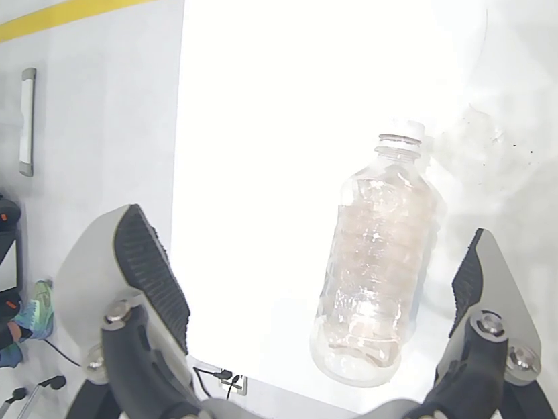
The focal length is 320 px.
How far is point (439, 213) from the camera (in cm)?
24.5
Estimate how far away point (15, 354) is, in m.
1.412
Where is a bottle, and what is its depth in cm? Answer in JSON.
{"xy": [384, 224], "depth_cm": 21.1}
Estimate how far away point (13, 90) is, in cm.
142.2
